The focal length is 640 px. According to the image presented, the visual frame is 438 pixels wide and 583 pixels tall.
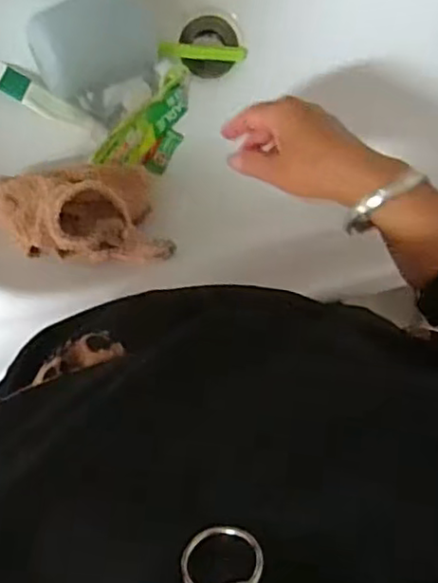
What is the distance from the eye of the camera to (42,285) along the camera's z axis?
556mm

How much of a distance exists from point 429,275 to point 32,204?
0.331 meters

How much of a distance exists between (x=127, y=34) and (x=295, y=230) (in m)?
0.276

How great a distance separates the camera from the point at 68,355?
1.264 feet

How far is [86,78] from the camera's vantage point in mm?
624

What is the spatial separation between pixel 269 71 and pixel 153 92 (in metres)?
0.121

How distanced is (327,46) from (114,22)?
207mm

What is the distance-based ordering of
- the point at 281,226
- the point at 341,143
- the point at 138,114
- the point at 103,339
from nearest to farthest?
the point at 103,339, the point at 341,143, the point at 281,226, the point at 138,114

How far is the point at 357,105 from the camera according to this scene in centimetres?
63.3

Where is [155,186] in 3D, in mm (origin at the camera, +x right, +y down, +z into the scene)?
(-62, -101, 612)

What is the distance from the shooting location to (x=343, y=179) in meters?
0.443

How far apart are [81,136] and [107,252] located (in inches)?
4.94

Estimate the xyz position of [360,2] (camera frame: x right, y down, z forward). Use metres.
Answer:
(0.130, -0.267, 0.609)

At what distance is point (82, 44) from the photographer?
60.6 centimetres

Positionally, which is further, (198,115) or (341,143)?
(198,115)

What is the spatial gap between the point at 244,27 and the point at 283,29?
0.133ft

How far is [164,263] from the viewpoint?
0.566 m

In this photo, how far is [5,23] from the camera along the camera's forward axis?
579 millimetres

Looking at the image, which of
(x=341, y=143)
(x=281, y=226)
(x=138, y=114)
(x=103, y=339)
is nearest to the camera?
(x=103, y=339)

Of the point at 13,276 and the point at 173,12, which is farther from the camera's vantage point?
the point at 173,12

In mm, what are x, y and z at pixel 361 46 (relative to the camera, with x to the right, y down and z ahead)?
(134, -231, 621)

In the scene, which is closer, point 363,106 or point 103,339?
point 103,339

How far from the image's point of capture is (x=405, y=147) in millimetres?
622
